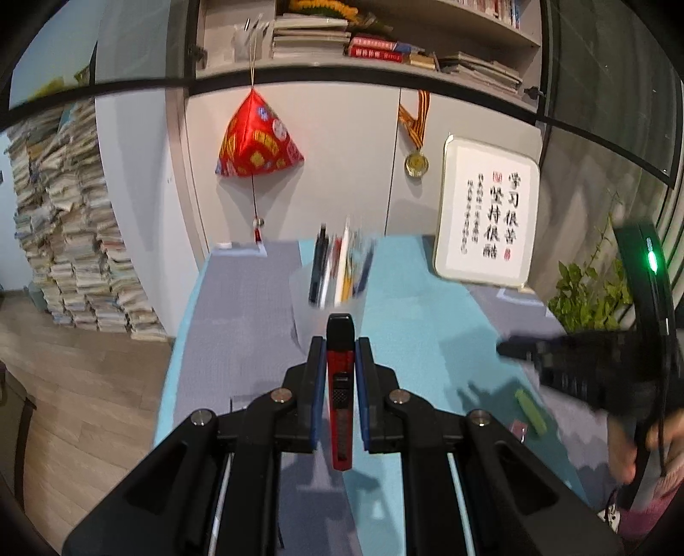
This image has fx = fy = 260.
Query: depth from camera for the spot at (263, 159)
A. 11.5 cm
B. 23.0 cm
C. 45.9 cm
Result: C
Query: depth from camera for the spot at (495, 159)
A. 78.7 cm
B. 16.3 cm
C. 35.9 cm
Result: C
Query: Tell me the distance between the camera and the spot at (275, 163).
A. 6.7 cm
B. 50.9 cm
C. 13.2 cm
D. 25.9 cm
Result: B
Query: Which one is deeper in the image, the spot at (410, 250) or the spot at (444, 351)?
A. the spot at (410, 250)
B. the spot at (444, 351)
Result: A
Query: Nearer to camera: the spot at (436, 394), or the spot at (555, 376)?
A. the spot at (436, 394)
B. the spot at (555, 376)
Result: B
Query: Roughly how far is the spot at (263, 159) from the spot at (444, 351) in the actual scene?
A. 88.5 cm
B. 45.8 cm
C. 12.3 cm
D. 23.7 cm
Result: B
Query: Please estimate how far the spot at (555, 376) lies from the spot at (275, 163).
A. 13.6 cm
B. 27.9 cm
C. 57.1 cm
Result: C
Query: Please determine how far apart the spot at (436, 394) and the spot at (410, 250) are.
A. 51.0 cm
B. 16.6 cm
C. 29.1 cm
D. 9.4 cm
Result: C
